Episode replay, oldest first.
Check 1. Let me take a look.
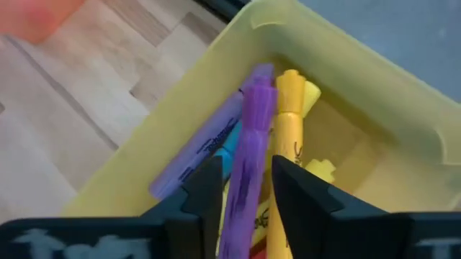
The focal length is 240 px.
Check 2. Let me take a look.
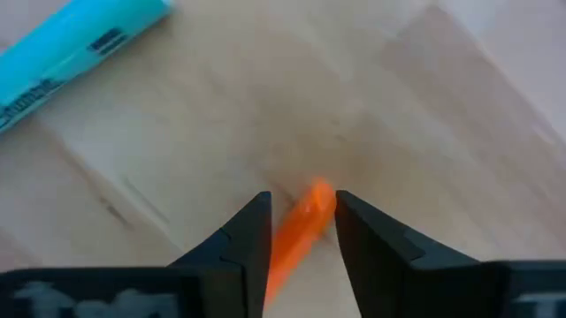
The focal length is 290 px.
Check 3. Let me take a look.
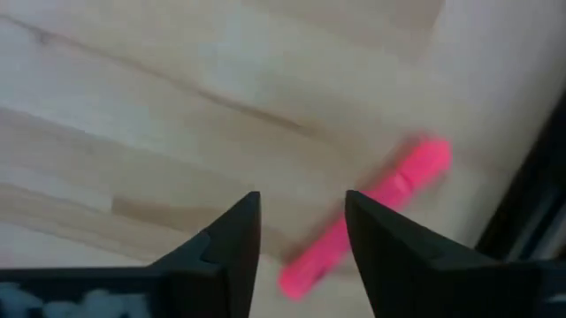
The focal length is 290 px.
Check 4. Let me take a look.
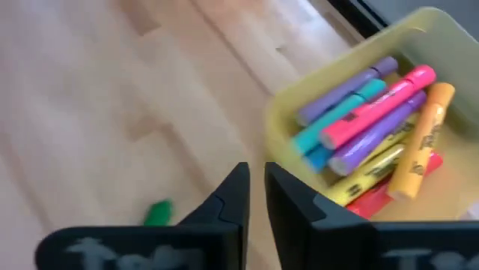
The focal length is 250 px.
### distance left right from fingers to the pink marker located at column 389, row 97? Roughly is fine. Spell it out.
right by eleven centimetres

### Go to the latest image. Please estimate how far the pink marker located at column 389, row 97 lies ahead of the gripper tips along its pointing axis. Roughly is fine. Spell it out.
ten centimetres

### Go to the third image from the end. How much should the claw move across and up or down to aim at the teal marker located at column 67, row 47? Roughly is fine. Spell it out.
left by eight centimetres; up by six centimetres

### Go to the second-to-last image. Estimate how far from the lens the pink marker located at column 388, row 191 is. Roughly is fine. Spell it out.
fifteen centimetres

